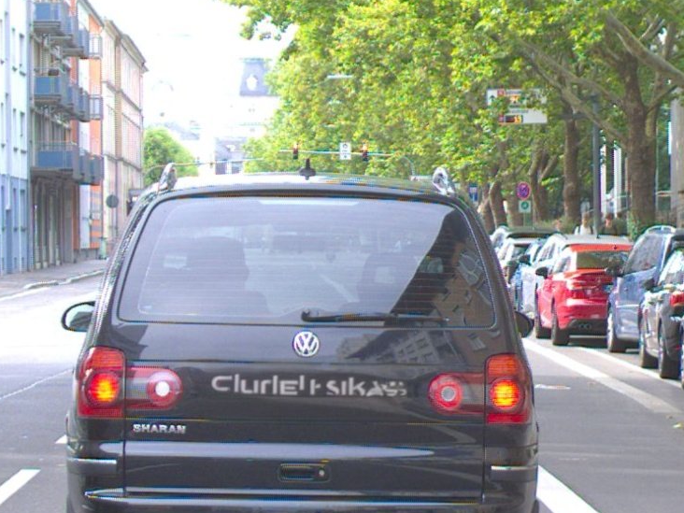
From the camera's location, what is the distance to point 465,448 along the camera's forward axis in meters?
11.0

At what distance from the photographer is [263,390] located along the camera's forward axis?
1094 cm

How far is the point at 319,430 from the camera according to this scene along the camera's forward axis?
430 inches

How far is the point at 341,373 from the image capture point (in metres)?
10.8

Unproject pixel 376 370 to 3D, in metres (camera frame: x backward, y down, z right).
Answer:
(-10.88, 0.38, 0.12)

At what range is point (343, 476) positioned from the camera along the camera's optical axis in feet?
35.4

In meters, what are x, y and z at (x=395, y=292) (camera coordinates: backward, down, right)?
(-10.98, 0.12, 0.18)

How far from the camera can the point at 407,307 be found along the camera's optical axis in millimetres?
11013

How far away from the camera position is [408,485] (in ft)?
35.7

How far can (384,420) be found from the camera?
428 inches

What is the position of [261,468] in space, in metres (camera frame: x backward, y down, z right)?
(-10.95, 0.72, -0.28)

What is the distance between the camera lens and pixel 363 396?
1090 cm
